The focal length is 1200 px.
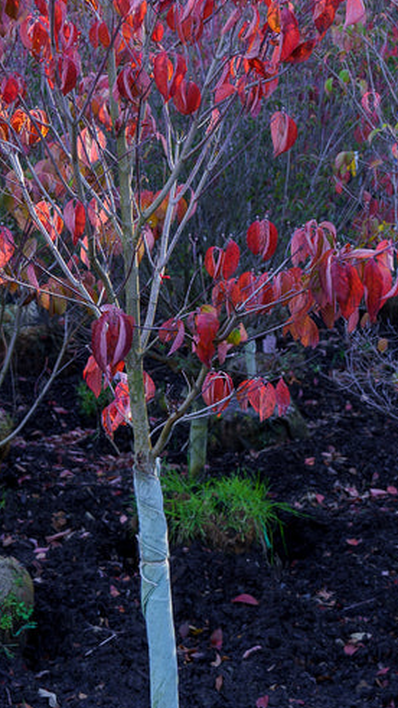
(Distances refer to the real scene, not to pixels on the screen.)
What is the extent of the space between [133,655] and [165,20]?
2870 millimetres

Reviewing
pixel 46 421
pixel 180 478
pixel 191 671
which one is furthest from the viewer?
pixel 46 421

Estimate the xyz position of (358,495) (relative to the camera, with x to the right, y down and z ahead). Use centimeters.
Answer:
(81, 72, 632)

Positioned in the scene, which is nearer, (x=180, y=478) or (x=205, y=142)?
(x=205, y=142)

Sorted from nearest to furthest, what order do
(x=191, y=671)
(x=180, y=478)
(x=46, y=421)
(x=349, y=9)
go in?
(x=349, y=9), (x=191, y=671), (x=180, y=478), (x=46, y=421)

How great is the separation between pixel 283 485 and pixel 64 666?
6.21ft

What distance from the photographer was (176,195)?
296 centimetres

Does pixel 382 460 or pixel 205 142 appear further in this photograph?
pixel 382 460

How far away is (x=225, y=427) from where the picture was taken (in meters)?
6.90

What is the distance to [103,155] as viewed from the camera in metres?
3.37

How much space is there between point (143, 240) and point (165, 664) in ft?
3.54

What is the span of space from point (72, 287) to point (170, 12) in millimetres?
762

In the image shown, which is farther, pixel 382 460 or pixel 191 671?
pixel 382 460

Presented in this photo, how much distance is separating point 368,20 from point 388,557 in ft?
8.36

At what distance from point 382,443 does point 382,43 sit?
2411 mm

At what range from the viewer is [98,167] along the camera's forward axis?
2987 mm

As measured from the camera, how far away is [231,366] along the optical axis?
7111 mm

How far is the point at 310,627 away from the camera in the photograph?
5.18 m

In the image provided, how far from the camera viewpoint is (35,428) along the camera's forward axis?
7.33 metres

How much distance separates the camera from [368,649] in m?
4.96

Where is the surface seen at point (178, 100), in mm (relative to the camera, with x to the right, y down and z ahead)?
(-44, -541, 2523)

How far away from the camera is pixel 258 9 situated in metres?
2.62

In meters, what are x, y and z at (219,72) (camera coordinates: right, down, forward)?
(0.06, -0.73, 3.06)
